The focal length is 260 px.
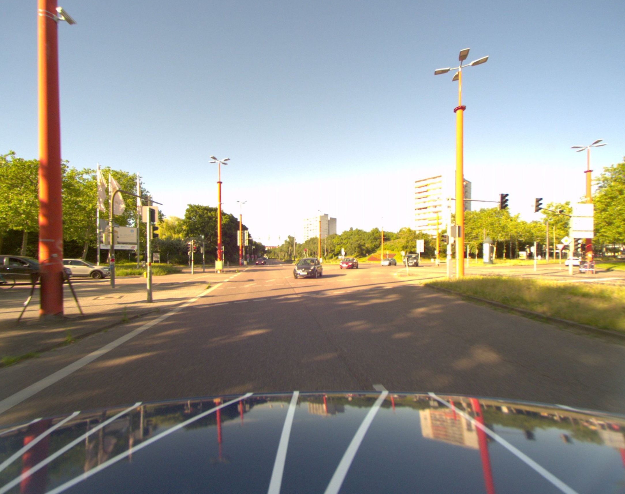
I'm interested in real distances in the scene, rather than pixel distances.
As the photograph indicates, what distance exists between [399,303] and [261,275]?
1700cm

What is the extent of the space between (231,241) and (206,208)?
10.6 meters

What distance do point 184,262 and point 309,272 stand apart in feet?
136

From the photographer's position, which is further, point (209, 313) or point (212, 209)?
point (212, 209)

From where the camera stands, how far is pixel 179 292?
501 inches

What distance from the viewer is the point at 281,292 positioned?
12.2 meters

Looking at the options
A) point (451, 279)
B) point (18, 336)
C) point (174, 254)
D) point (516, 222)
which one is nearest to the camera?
point (18, 336)

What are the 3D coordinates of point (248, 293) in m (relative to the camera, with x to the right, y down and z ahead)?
(-3.11, 2.21, 12.32)

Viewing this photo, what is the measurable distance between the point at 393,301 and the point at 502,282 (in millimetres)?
5205

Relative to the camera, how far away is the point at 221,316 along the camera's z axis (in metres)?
7.57

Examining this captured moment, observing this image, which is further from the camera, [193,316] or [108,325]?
[193,316]

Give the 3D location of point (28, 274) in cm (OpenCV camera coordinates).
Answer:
(-1652, 155, 1414)

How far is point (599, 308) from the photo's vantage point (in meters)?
6.40

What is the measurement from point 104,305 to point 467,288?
13588 mm

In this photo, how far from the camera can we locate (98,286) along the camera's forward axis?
48.4ft

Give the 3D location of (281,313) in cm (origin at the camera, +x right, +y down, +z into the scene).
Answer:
(-97, 201, 778)

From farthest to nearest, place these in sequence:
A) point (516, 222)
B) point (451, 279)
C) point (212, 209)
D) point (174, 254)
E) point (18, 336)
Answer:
point (516, 222)
point (212, 209)
point (174, 254)
point (451, 279)
point (18, 336)

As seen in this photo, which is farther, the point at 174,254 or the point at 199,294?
the point at 174,254

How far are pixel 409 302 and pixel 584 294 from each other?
517cm

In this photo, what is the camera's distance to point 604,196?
137 feet

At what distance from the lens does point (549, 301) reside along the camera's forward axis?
7.40 meters

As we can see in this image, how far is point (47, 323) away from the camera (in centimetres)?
602

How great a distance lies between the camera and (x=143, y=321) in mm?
7019
